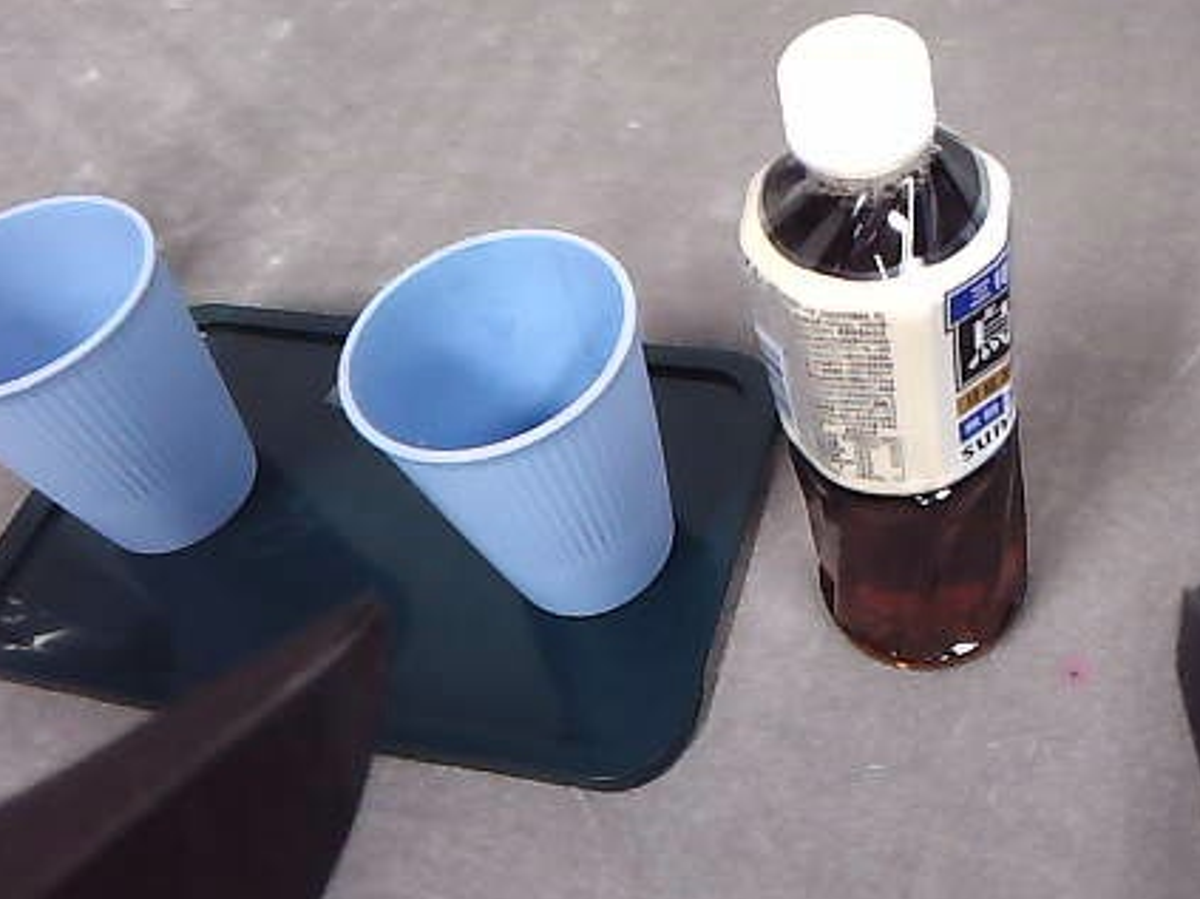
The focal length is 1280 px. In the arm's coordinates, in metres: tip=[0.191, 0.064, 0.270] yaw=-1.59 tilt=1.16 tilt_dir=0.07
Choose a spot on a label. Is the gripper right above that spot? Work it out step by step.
Label: at (889, 372)
Going straight down, the gripper lands: below the picture
Gap right in the picture: about 0.002 m
Gap up in the picture: about 0.122 m
Picture right, in the arm's axes = (cos(yaw), sin(yaw)) = (cos(-1.59), sin(-1.59)) = (-0.019, -1.000)
Picture up, in the arm's axes = (-sin(yaw), cos(yaw)) = (1.000, -0.019)
Move = gap right * picture right + gap up * picture up = 0.002 * (-0.019, -1.000) + 0.122 * (1.000, -0.019) = (0.122, -0.004) m
Target = tip + move = (0.191, 0.064) + (0.122, -0.004) = (0.313, 0.060) m
Distance to move = sqrt(0.122^2 + (-0.004)^2) = 0.122 m
Lined up (within 0.02 m)? 0.122 >= 0.02, so no
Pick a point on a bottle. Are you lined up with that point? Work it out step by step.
Bottle: at (878, 231)
Going straight down, the gripper lands: below the picture
Gap right in the picture: about 0.004 m
Gap up in the picture: about 0.132 m
Picture right, in the arm's axes = (cos(yaw), sin(yaw)) = (cos(-1.59), sin(-1.59)) = (-0.019, -1.000)
Picture up, in the arm's axes = (-sin(yaw), cos(yaw)) = (1.000, -0.019)
Move = gap right * picture right + gap up * picture up = 0.004 * (-0.019, -1.000) + 0.132 * (1.000, -0.019) = (0.132, -0.007) m
Target = tip + move = (0.191, 0.064) + (0.132, -0.007) = (0.323, 0.057) m
Distance to move = sqrt(0.132^2 + (-0.007)^2) = 0.132 m
Lined up (within 0.02 m)? 0.132 >= 0.02, so no
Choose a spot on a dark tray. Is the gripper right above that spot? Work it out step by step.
Dark tray: at (517, 687)
Going straight down, the gripper lands: below the picture
Gap right in the picture: about -0.132 m
Gap up in the picture: about 0.131 m
Picture right, in the arm's axes = (cos(yaw), sin(yaw)) = (cos(-1.59), sin(-1.59)) = (-0.019, -1.000)
Picture up, in the arm's axes = (-sin(yaw), cos(yaw)) = (1.000, -0.019)
Move = gap right * picture right + gap up * picture up = -0.132 * (-0.019, -1.000) + 0.131 * (1.000, -0.019) = (0.134, 0.130) m
Target = tip + move = (0.191, 0.064) + (0.134, 0.130) = (0.325, 0.194) m
Distance to move = sqrt(0.134^2 + 0.130^2) = 0.187 m
Lined up (within 0.02 m)? 0.187 >= 0.02, so no
